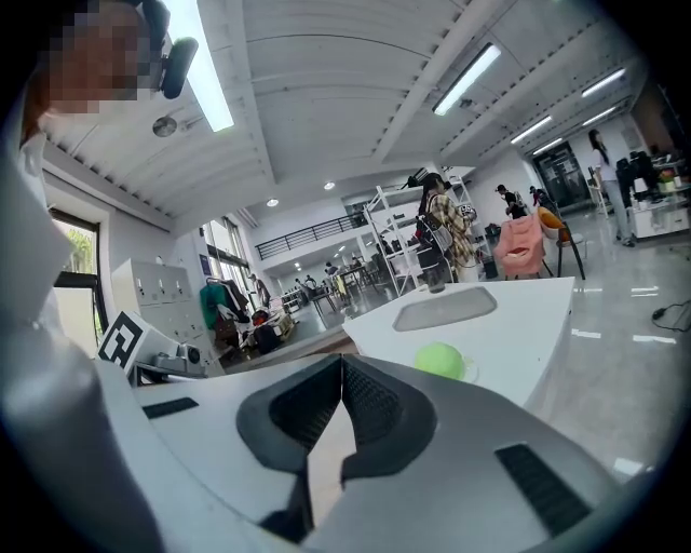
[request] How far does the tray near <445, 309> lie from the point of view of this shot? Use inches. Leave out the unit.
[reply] 21.3
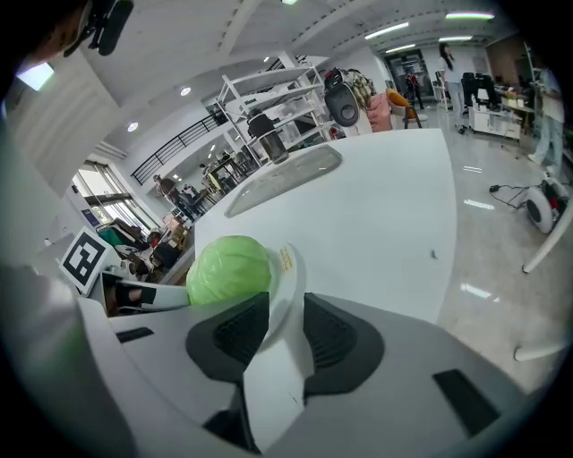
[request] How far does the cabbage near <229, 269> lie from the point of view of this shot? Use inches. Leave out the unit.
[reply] 4.7
